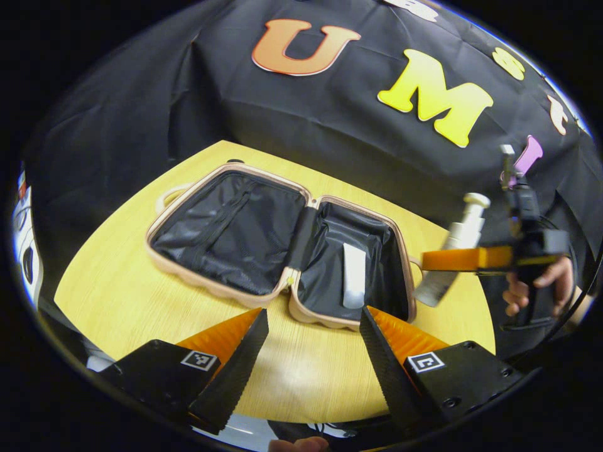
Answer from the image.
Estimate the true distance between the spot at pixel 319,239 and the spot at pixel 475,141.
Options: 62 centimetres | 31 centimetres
62 centimetres

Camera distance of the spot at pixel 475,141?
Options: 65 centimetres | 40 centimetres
40 centimetres

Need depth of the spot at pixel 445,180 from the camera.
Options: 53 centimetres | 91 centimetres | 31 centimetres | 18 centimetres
53 centimetres

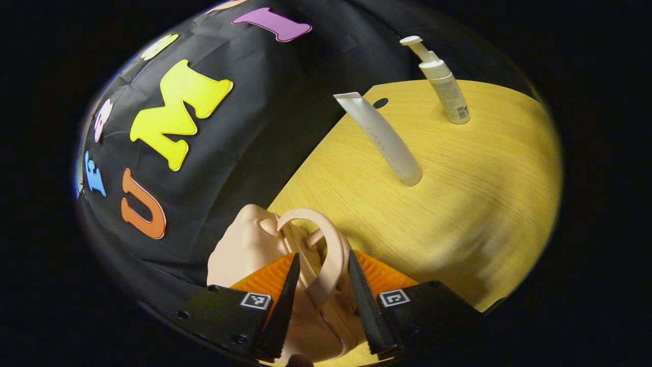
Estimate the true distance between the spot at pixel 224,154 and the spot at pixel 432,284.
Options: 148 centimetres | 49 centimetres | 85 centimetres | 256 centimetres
49 centimetres

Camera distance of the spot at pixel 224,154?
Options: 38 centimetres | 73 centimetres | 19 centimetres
38 centimetres

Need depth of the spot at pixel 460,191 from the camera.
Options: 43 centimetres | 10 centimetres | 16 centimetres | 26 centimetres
16 centimetres

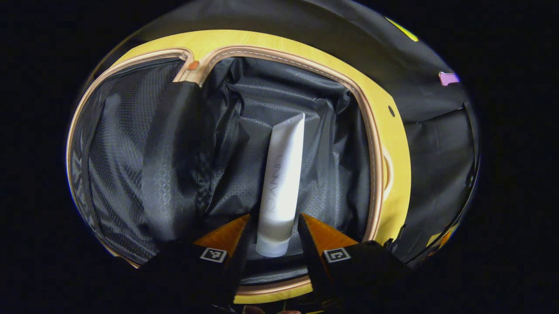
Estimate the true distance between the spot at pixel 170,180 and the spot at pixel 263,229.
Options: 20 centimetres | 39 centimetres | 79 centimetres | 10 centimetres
10 centimetres

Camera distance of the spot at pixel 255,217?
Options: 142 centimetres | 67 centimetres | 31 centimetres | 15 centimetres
15 centimetres

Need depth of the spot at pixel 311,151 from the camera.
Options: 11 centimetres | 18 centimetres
18 centimetres

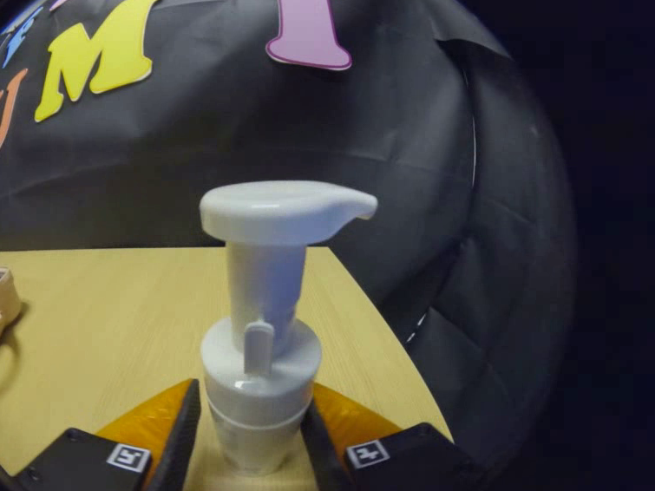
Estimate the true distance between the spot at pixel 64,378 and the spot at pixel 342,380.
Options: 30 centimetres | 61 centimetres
30 centimetres

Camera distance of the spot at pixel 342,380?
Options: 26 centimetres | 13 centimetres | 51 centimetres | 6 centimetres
26 centimetres

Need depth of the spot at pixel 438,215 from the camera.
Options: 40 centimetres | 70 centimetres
70 centimetres

